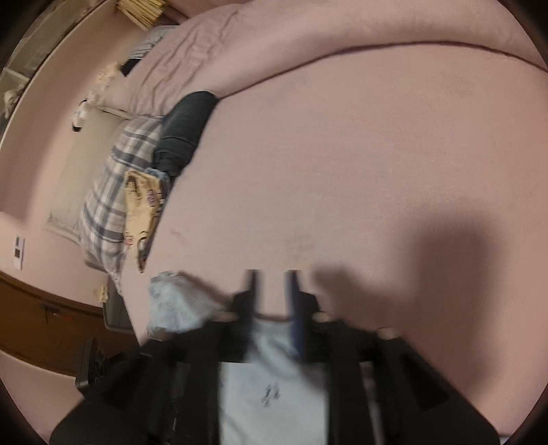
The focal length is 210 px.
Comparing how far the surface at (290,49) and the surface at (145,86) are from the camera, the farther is the surface at (145,86).
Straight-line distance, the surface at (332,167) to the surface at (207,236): 199 mm.
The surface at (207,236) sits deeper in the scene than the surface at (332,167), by 102 mm.
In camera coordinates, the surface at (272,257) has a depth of 209 mm.
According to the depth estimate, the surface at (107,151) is 771 mm from the camera.
